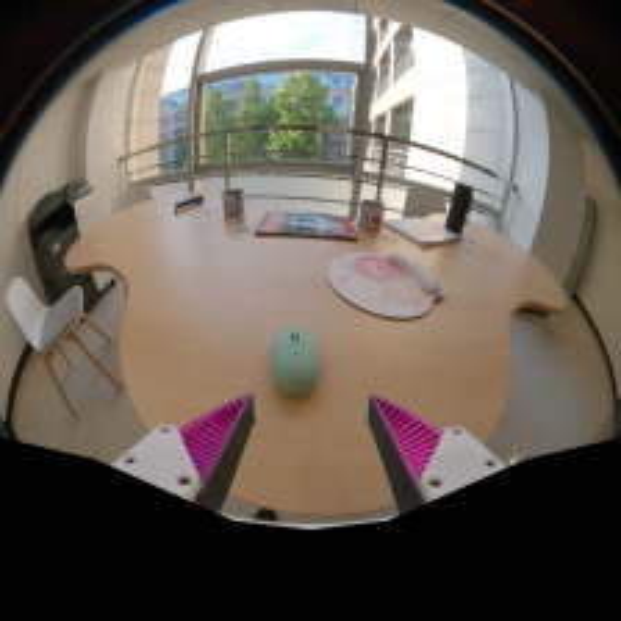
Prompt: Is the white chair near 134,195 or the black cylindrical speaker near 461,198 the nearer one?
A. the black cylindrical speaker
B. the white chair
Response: A

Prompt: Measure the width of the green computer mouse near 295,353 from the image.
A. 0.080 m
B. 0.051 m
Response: B

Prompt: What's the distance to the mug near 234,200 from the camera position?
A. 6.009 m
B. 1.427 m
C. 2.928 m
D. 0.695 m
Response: D

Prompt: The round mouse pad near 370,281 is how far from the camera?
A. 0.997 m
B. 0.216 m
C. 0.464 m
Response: C

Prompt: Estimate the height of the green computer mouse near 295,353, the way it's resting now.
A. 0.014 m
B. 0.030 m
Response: B

